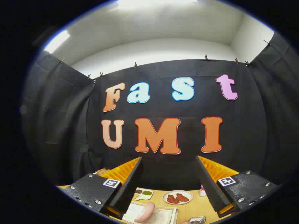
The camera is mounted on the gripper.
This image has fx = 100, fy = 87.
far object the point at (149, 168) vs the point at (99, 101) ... the point at (99, 101)
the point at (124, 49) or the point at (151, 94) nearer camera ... the point at (151, 94)
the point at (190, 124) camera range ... 655 millimetres
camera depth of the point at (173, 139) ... 664 millimetres
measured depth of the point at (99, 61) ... 1448 millimetres
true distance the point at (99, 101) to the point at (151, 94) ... 620 millimetres
